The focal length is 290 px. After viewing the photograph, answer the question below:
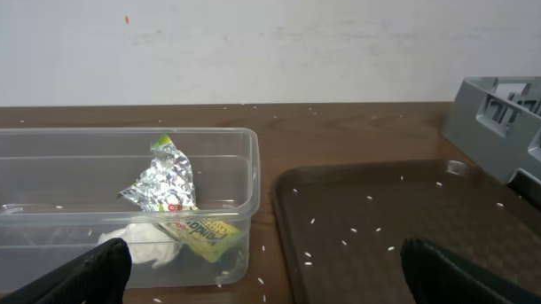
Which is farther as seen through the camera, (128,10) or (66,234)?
(128,10)

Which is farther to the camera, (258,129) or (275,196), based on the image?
(258,129)

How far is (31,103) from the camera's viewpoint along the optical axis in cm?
57.3

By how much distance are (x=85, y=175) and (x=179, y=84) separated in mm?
303

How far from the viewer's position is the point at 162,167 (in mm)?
297

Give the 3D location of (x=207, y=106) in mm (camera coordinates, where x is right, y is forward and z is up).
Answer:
(-131, 590, 93)

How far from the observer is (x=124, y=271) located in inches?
3.58

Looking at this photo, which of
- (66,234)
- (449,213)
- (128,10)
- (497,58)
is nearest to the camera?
(66,234)

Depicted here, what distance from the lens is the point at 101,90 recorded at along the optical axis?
1.876ft

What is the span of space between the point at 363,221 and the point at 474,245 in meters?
0.114

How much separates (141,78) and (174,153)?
1.130 feet

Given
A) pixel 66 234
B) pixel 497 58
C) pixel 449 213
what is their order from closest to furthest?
pixel 66 234
pixel 449 213
pixel 497 58

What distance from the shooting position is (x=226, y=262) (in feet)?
0.791

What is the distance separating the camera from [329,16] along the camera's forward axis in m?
0.534

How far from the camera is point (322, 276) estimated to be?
267 millimetres

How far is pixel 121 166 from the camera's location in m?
0.320

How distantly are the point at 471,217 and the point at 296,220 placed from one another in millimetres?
206

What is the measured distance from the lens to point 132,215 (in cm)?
19.9

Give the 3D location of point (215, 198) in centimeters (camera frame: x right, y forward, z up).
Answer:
(-6.7, 34.6, -5.5)

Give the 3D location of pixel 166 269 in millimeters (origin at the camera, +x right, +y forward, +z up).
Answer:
(-87, 240, -99)

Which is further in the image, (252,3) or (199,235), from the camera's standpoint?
(252,3)

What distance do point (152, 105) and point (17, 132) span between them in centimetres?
30.3

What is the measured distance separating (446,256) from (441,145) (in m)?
0.476
